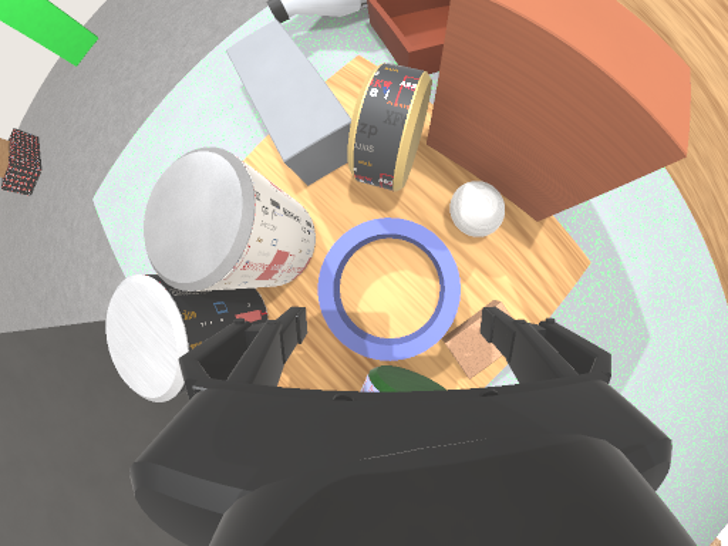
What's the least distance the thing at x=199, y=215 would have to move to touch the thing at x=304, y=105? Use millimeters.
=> 15
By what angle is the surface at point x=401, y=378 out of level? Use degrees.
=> 90
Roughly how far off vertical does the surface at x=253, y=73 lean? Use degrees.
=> 90
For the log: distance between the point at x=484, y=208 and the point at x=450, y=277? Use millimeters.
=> 52
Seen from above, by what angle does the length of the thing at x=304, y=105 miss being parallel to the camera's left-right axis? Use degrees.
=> 61
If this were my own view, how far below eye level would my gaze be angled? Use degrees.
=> 83
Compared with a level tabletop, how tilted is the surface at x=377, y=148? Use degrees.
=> 47
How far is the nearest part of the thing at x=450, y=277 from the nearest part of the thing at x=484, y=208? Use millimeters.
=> 16
